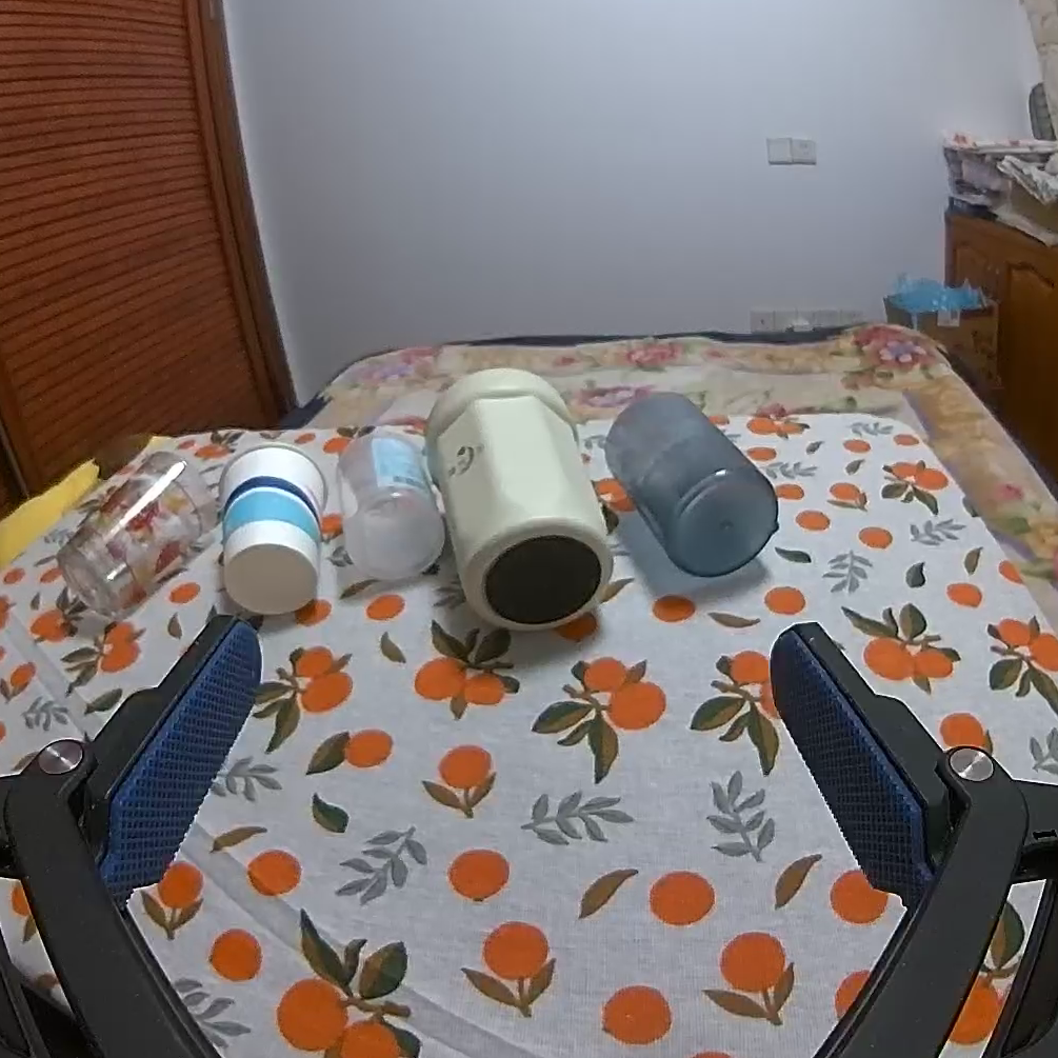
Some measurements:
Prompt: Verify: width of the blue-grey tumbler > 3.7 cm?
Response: Yes.

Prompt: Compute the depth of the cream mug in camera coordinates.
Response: 27.3 cm.

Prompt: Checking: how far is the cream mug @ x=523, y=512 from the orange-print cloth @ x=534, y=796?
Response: 11.8 cm.

